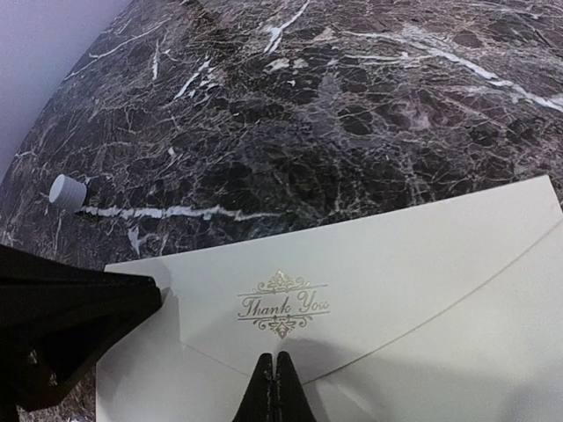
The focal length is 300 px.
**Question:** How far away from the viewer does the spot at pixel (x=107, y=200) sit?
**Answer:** 18.2 centimeters

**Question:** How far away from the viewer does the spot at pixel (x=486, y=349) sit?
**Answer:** 7.1 centimeters

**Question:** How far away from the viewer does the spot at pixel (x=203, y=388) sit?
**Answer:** 10.5 centimeters

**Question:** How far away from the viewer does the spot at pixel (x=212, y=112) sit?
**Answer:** 17.1 centimeters

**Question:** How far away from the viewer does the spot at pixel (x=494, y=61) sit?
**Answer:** 10.9 centimeters

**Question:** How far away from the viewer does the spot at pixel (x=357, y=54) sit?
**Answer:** 14.4 centimeters

